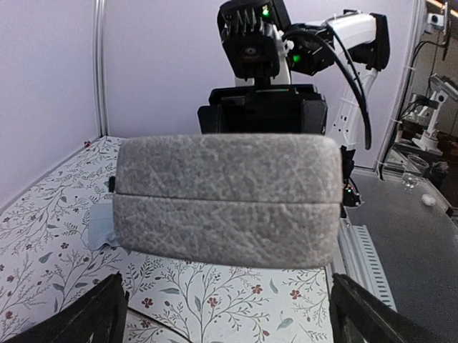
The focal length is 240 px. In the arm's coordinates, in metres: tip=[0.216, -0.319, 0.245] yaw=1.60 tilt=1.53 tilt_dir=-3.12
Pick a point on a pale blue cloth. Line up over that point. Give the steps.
Pale blue cloth: at (101, 235)
Where the gripper would land: (227, 291)
Error right in the image ~ -0.218 m
Error up in the image ~ 0.241 m
Image right, in the arm's axes = (cos(yaw), sin(yaw)) = (cos(1.60), sin(1.60)) = (-0.029, 1.000)
Image up, in the arm's axes = (-sin(yaw), cos(yaw)) = (-1.000, -0.029)
Move = error right * image right + error up * image up = -0.218 * (-0.029, 1.000) + 0.241 * (-1.000, -0.029) = (-0.235, -0.225) m
New position = tip + move = (0.216, -0.319) + (-0.235, -0.225) = (-0.019, -0.544) m
Distance to move = sqrt((-0.235)**2 + (-0.225)**2) = 0.325 m
Lined up to begin with (within 0.02 m)? 0.325 >= 0.02, so no
